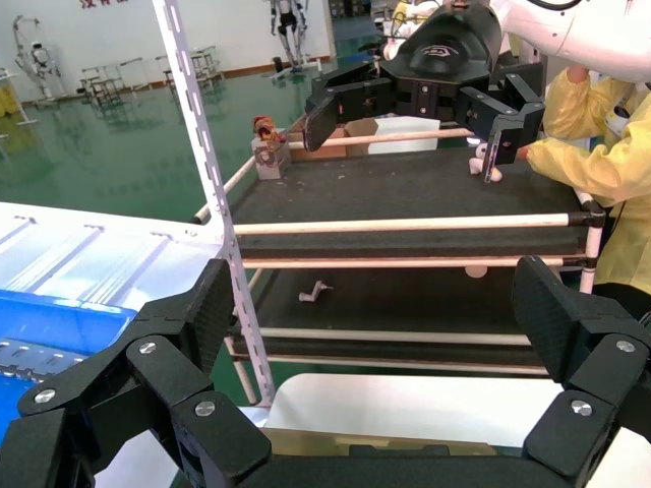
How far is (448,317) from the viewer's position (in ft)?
4.991

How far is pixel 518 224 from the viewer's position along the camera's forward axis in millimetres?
1082

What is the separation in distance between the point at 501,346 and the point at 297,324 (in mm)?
688

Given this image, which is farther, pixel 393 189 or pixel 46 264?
pixel 393 189

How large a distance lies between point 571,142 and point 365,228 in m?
0.810

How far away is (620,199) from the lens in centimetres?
111.7

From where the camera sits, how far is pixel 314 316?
154.2 cm

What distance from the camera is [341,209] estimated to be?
1.404 meters

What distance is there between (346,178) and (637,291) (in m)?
1.021

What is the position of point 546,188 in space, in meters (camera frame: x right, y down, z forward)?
(0.675, -0.169, 1.319)

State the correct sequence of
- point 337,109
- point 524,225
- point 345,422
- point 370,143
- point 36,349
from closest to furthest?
point 337,109
point 36,349
point 345,422
point 524,225
point 370,143

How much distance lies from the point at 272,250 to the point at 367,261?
28.1 centimetres

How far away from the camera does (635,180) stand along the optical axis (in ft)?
3.485

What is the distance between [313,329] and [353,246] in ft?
1.375

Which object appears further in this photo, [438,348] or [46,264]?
[438,348]

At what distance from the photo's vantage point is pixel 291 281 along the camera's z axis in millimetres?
1719

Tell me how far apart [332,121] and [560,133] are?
1360 mm

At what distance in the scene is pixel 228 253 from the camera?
682mm

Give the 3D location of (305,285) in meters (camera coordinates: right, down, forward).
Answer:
(-0.075, 0.158, 1.702)

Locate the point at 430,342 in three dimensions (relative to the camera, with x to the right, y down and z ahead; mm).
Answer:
(350, 326, 1451)

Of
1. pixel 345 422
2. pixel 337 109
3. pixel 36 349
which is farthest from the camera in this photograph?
pixel 345 422

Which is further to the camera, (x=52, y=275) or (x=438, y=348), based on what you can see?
(x=438, y=348)

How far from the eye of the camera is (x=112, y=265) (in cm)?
63.2
